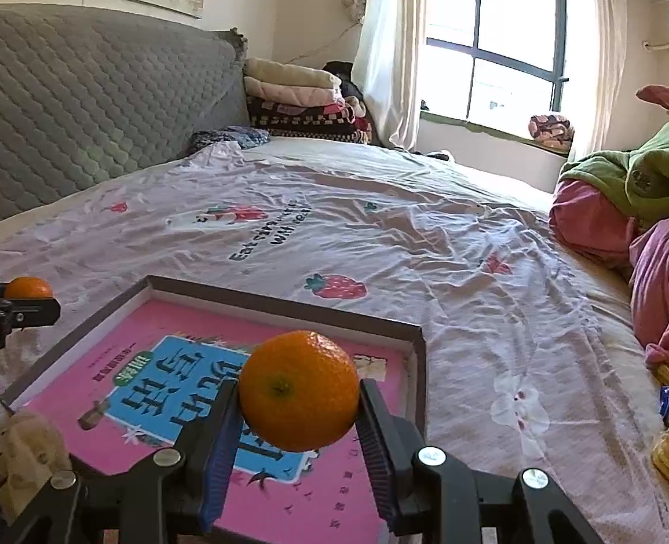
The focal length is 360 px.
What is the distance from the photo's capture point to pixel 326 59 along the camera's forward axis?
2.396m

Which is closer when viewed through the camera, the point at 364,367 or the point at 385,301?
the point at 364,367

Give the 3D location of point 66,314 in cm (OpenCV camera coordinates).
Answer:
(-29.7, 4.3, 31.3)

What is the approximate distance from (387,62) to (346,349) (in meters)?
2.554

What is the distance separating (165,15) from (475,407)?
185.2 cm

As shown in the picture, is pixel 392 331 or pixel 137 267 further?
pixel 137 267

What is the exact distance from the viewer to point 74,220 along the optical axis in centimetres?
53.2

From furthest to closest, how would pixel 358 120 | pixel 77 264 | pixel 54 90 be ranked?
pixel 358 120, pixel 54 90, pixel 77 264

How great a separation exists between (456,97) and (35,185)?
10.978 feet

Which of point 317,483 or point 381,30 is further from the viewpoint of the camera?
point 381,30

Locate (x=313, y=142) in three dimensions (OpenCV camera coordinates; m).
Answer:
(-0.088, -0.605, 1.579)

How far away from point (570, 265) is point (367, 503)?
0.663 metres

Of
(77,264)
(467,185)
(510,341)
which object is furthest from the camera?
(467,185)

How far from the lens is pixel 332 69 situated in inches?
94.24

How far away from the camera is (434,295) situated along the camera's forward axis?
0.450 metres

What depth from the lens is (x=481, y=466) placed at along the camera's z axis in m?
0.219

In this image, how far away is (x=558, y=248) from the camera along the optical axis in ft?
2.292

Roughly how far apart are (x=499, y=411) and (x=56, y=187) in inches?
39.46

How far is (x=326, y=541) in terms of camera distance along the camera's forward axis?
0.161 meters

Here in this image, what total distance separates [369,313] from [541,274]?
334 mm

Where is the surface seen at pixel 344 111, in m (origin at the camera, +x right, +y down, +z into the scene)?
(0.068, -0.869, 1.792)

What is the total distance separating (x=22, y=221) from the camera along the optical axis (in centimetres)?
52.3

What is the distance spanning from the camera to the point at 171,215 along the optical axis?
579 mm
